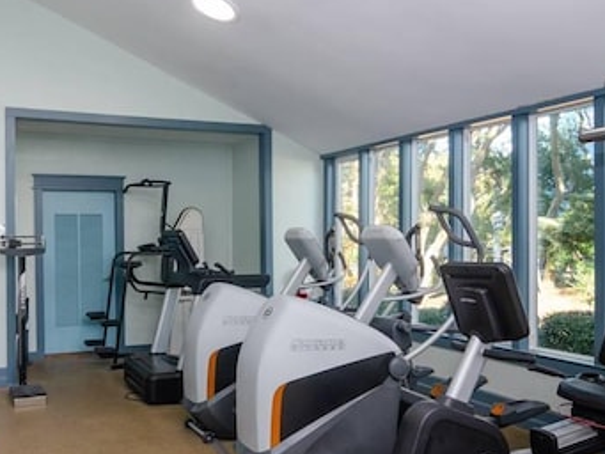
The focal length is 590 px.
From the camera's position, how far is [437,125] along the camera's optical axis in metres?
4.88

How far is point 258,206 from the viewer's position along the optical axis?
21.8 feet

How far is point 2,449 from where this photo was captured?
3.43 meters

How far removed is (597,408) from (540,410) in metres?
0.23

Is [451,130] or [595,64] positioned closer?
[595,64]

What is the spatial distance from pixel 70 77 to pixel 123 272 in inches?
91.8

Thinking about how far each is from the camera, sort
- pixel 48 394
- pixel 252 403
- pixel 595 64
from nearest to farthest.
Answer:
pixel 252 403
pixel 595 64
pixel 48 394

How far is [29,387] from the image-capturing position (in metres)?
4.59

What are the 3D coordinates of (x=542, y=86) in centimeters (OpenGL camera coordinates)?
(143, 86, -391)

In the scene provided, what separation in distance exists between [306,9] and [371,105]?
1.27 metres

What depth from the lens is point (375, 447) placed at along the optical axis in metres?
3.07

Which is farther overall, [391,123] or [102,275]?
[102,275]

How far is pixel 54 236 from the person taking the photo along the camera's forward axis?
6408 mm

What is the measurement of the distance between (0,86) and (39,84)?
1.16 ft

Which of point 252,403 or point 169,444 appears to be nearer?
point 252,403

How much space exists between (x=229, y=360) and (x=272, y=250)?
8.89ft

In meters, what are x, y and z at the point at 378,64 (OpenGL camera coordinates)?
(0.50, 1.12, -4.22)

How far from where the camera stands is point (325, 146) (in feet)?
20.8

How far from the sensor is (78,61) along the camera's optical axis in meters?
5.43

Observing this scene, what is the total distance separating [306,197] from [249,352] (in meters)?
3.84

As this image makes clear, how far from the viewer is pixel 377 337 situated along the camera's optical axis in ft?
10.2

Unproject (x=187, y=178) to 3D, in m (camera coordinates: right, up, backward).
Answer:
(-1.44, 0.61, -7.21)

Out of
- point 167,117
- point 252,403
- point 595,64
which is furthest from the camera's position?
point 167,117
